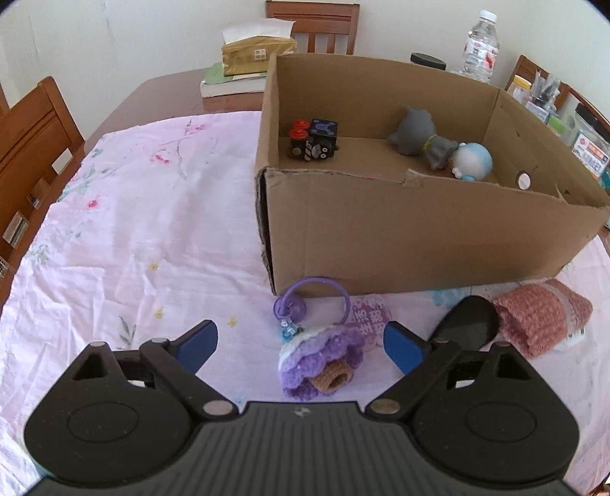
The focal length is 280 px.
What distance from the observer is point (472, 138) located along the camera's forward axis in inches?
12.14

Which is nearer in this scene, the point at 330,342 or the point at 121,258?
the point at 330,342

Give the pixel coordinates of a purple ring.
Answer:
(317, 294)

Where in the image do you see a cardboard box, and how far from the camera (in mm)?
[419, 237], 139 mm

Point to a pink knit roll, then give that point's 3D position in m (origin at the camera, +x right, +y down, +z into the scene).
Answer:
(541, 319), at (0.157, 0.041, 0.134)

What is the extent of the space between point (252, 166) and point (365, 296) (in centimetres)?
17.3

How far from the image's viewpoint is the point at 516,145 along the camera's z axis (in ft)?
0.81

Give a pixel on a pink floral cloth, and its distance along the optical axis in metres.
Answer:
(134, 237), 0.217 metres

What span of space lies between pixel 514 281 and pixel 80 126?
6.171 ft

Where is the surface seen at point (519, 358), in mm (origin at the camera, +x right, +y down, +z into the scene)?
(72, 34, 69)

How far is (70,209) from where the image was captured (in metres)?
0.24

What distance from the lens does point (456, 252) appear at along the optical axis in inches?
6.00

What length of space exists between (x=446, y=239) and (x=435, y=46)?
139.3 cm

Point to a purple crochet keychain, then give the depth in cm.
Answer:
(320, 359), 13.4 cm

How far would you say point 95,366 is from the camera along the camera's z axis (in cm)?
6.9

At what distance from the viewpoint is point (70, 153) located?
386 mm

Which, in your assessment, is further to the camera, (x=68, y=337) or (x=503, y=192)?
(x=68, y=337)

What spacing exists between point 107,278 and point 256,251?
127 mm

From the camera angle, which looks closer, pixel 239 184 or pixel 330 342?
pixel 330 342

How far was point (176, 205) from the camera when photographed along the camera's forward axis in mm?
240

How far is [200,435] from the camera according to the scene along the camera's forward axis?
0.05 m

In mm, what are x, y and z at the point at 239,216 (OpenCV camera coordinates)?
(-52, -34, 235)

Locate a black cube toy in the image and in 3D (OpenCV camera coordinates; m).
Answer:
(315, 139), at (0.013, -0.118, 0.270)
